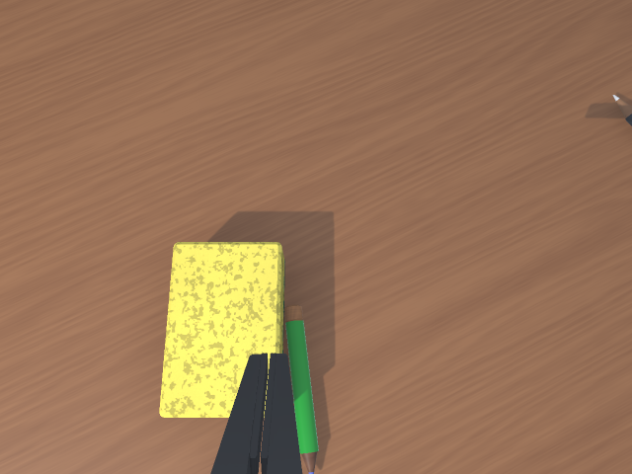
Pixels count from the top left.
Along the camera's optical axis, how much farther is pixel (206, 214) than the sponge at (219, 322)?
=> Pixel (206, 214) is 5.7 cm farther back.
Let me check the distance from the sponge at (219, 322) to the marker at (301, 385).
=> The distance is about 6.0 cm.
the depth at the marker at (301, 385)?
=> It's roughly 30.1 cm from the lens.
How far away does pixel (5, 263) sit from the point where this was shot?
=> Approximately 33.5 cm.
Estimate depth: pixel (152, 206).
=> The camera is 34.6 cm from pixel (152, 206).
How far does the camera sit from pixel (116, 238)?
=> Somewhere near 33.9 cm.
